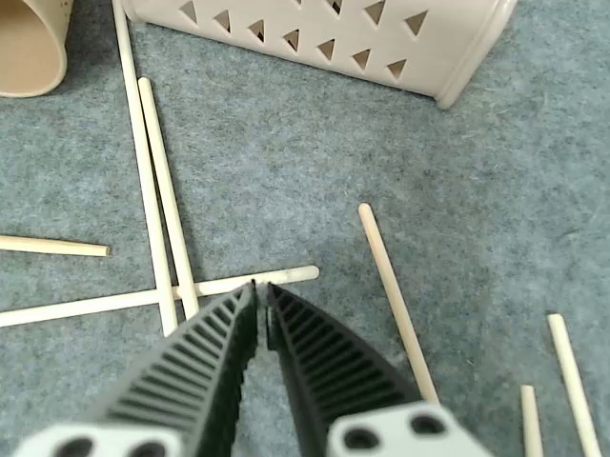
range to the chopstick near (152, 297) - 17.6 cm
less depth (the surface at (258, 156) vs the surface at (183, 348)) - The surface at (183, 348)
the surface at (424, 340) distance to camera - 17.8 cm
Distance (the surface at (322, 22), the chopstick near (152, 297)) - 13.6 cm
